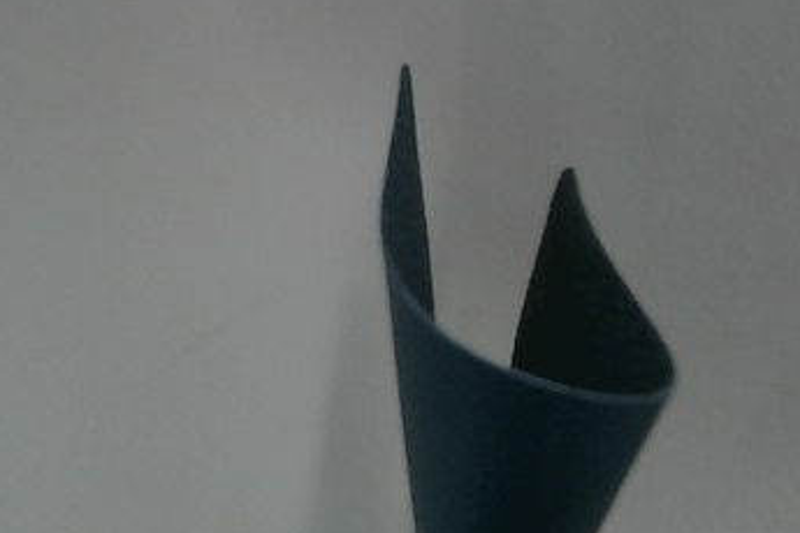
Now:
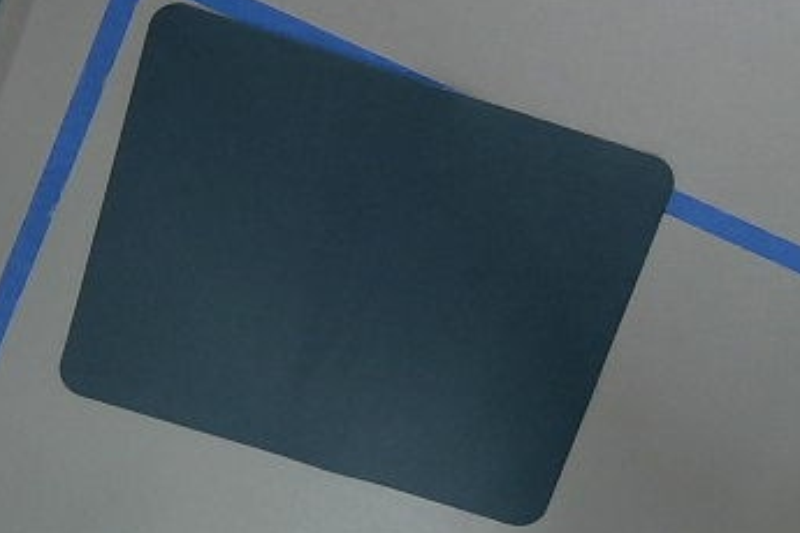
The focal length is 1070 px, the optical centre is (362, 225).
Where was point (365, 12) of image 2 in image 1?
out of view
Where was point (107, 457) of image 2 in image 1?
out of view
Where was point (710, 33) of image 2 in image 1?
out of view
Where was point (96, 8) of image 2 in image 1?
out of view
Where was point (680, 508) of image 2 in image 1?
[693, 55]
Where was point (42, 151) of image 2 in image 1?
out of view
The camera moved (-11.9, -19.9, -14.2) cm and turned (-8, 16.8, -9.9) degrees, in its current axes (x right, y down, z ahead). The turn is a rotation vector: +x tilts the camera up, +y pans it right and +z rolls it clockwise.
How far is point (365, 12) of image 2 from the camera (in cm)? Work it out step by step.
Same point in image 1: out of view, so can't triangulate
Depth by eye ≈ 40.2 cm
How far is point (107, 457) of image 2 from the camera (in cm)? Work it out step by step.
Same point in image 1: out of view, so can't triangulate
Depth by eye ≈ 44.8 cm
